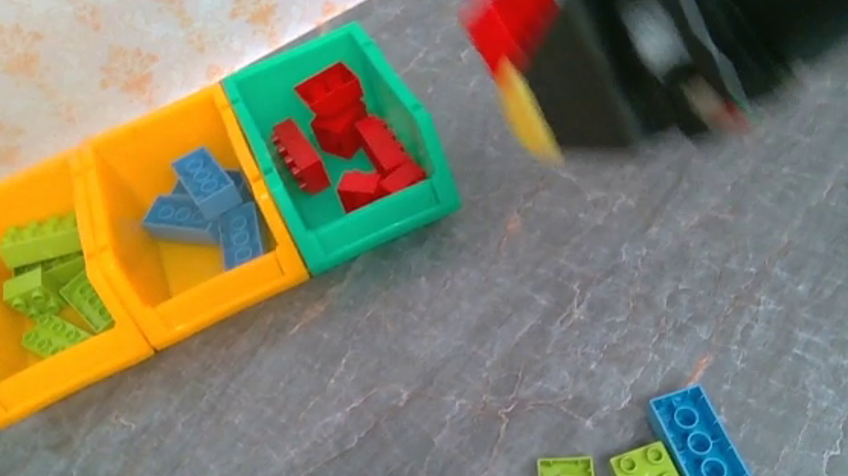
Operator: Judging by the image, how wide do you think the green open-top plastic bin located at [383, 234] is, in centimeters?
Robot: 12.4
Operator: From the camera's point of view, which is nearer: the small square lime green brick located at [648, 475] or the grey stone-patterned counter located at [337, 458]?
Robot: small square lime green brick
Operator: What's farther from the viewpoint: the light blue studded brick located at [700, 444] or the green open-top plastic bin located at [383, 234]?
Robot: green open-top plastic bin
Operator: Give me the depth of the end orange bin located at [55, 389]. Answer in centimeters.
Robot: 41.0
